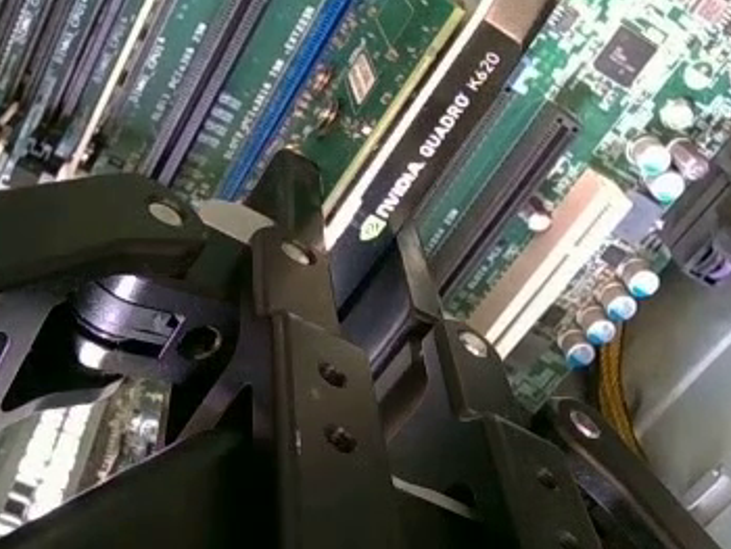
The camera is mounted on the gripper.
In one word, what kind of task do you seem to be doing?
Assembly
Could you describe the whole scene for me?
My black gripper is at a graphics card that stands on a green circuit board. Around it are long black, blue and cream slots, a square chip and several round capacitors. Some yellowish cables run beside a grey metal surface on the right.
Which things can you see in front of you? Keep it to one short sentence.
I can see a black gripper, a graphics card, a green circuit board with slots and capacitors, and some yellowish cables.
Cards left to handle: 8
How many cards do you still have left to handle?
8 cards.
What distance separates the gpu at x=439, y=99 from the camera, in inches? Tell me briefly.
Estimated at 5.1 inches.
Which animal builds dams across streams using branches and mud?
Beavers build dams across streams using branches and mud.
